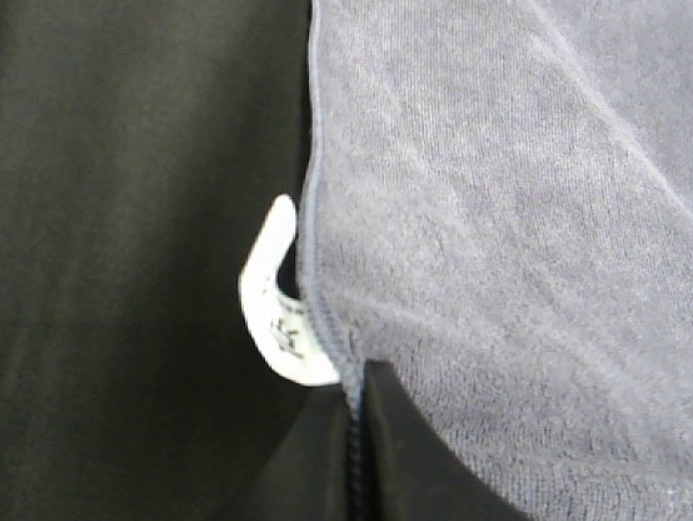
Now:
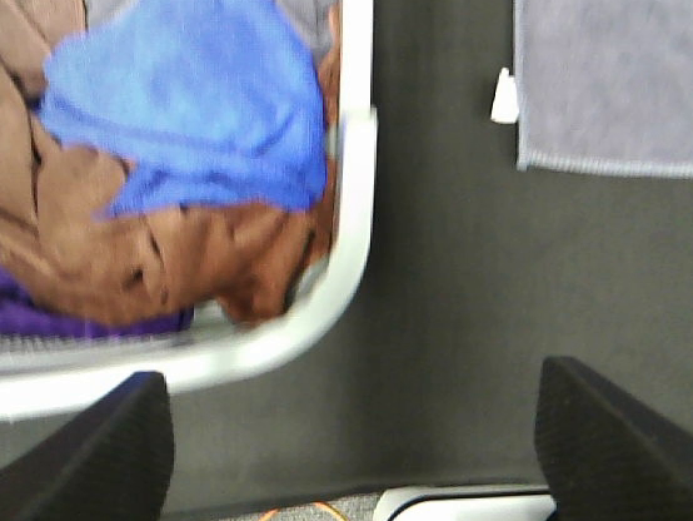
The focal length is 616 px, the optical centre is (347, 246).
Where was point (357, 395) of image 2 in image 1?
out of view
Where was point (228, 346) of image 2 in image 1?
out of view
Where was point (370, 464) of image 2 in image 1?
out of view
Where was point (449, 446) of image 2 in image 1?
out of view
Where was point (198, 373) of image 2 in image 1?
out of view
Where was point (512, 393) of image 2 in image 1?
out of view
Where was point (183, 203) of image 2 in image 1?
out of view
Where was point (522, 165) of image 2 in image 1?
out of view
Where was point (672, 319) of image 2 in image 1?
out of view
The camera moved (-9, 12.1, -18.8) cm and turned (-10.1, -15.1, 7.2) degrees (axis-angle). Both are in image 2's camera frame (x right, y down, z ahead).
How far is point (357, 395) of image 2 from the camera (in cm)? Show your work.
In image 1: out of view, so can't triangulate
Depth: about 36.4 cm
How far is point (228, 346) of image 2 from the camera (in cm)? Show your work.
In image 1: out of view, so can't triangulate
Depth: about 17.8 cm
